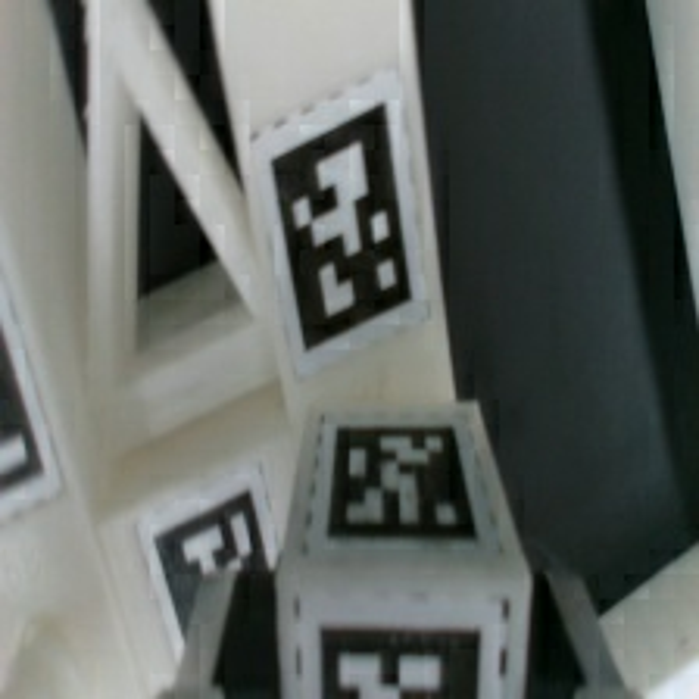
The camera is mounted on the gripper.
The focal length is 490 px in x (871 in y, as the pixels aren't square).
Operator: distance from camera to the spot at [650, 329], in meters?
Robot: 0.195m from the camera.
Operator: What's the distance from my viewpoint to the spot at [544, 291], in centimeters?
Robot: 19.1cm from the camera.
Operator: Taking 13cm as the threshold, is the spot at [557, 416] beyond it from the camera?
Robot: yes
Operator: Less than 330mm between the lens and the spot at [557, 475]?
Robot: yes
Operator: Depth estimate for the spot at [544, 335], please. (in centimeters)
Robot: Around 19.4cm.
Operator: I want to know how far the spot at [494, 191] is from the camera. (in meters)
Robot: I'd estimate 0.183m.
